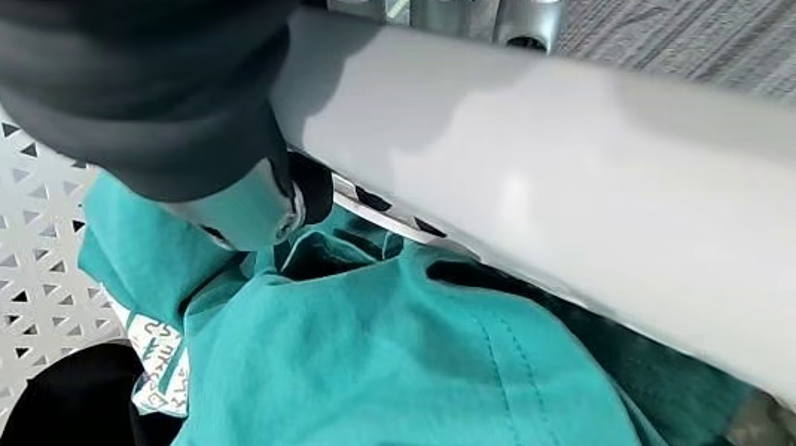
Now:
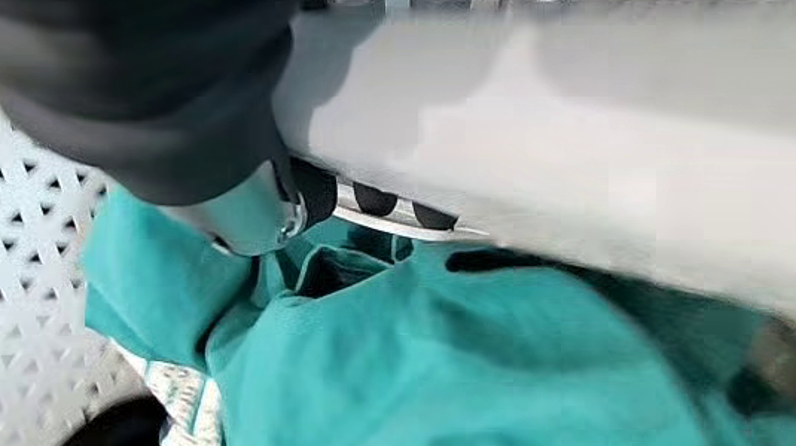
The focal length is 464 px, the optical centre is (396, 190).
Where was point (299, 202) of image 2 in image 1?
on the gripper
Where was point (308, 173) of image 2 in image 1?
on the gripper
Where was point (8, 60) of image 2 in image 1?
on the gripper
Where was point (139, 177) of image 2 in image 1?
on the gripper
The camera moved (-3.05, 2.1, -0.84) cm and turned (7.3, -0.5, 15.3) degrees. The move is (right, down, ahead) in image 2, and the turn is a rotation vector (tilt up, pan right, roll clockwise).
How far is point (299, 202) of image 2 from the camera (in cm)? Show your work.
Same point in image 1: it moves with the camera, so can't triangulate
Depth by eye ≈ 9.9 cm
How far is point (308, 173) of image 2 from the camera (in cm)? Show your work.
Same point in image 1: it moves with the camera, so can't triangulate
Depth by eye ≈ 9.7 cm
